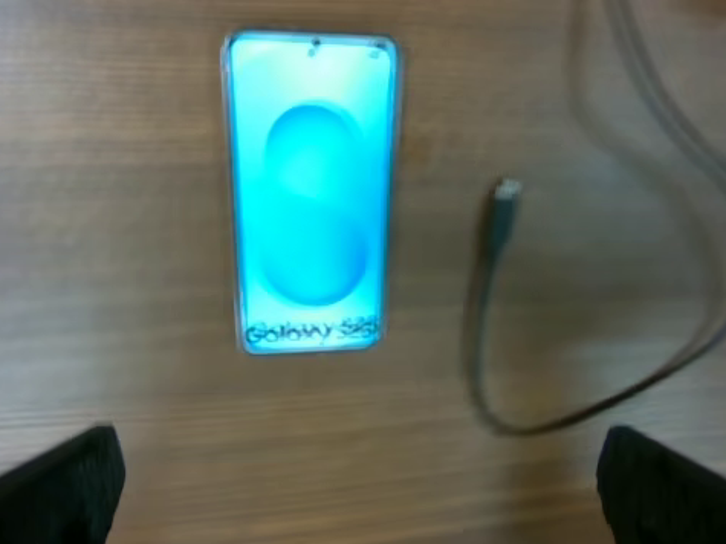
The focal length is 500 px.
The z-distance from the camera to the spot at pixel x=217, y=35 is 20.0 centimeters.
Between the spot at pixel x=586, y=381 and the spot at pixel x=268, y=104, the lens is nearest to the spot at pixel x=268, y=104.
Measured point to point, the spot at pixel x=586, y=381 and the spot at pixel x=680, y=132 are 15.4 centimeters apart.
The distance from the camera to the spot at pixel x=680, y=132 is 25.5 centimeters.
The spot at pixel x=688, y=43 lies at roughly 23.8 centimeters from the camera.
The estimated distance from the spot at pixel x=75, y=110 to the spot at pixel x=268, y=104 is 7.8 centimeters.
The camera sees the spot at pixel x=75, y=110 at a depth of 20.1 centimeters.
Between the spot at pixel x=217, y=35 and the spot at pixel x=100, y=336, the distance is 14.9 centimeters.
